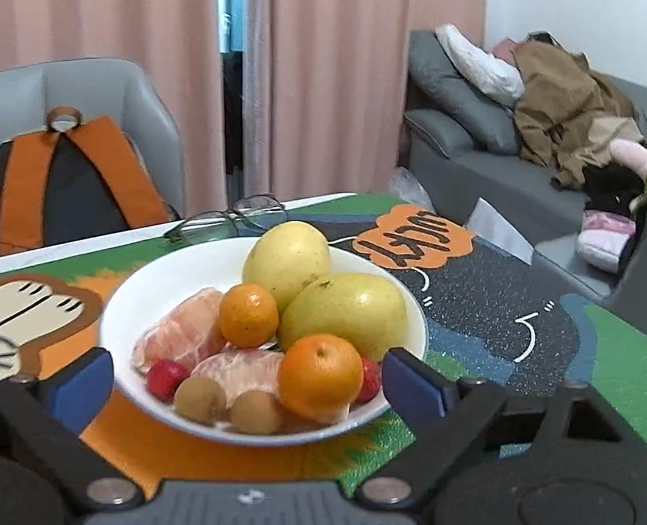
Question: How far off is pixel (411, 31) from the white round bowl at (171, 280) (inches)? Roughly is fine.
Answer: 81 inches

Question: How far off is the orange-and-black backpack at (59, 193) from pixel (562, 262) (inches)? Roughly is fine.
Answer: 43 inches

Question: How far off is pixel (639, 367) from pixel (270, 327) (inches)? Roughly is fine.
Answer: 12 inches

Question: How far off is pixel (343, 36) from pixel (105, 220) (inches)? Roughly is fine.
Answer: 55 inches

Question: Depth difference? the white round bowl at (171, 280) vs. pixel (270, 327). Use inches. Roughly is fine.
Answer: 2 inches

